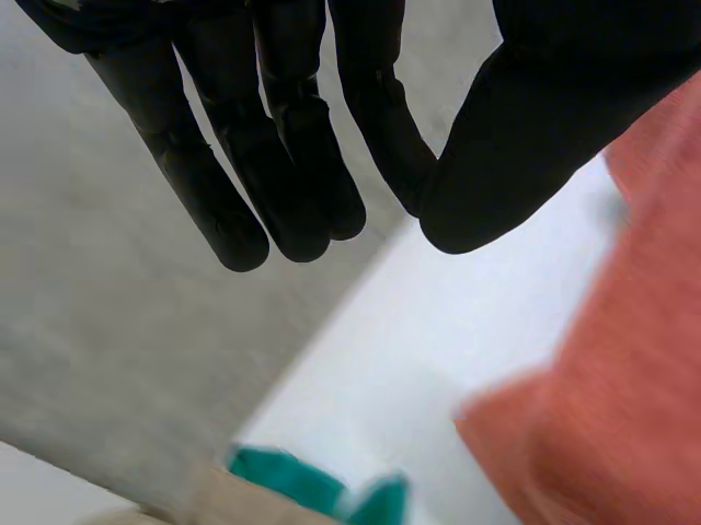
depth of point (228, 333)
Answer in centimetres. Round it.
67cm, roughly.
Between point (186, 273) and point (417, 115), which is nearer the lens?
Point (186, 273) is in front.
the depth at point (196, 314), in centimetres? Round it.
The camera is 64cm from point (196, 314).
